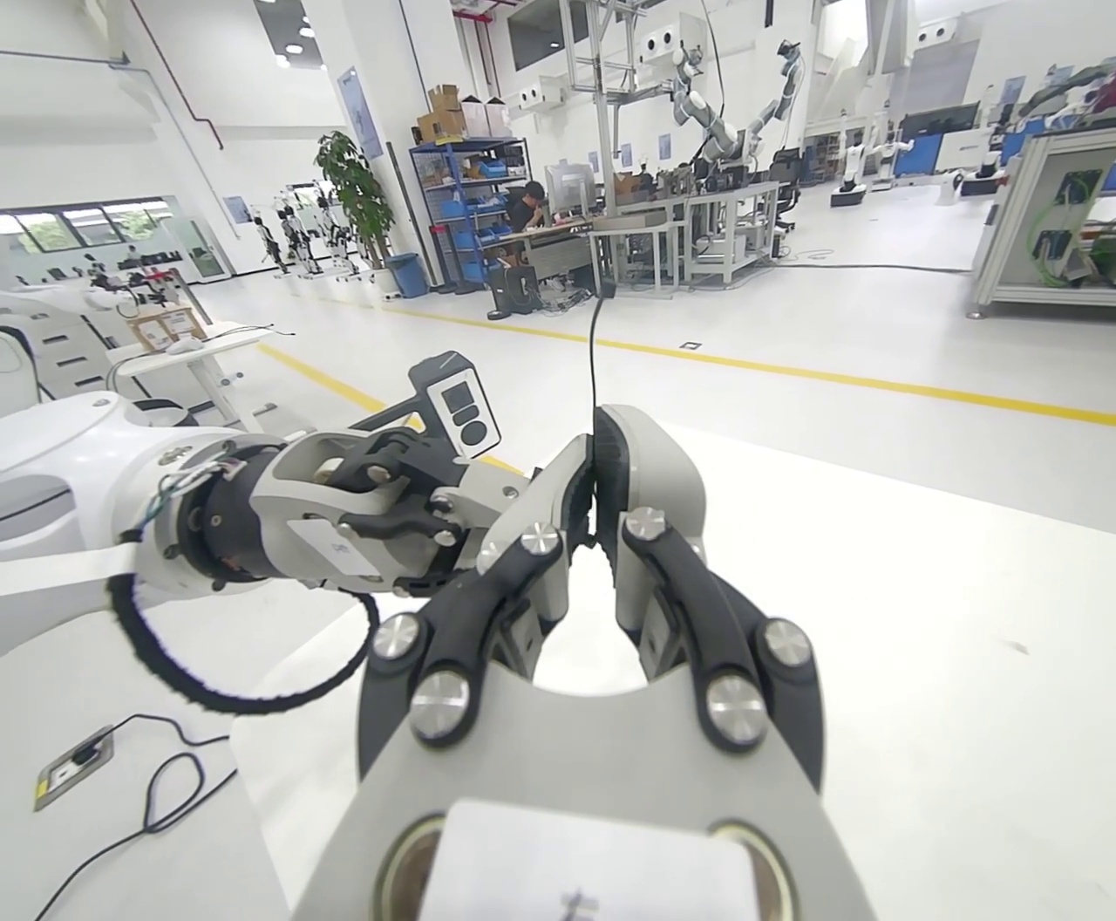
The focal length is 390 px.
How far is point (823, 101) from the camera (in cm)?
465.6
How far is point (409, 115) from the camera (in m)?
4.264
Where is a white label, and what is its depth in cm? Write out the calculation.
Position in the image: (506, 862)
Endpoints: (435, 860), (750, 860)
Apparent size = 750 - 435 = 315 px
True size ~ 3.5 cm
Depth = focal length * true size / apparent size = 390 * 3.5 / 315 = 4.3 cm
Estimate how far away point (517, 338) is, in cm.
339.2
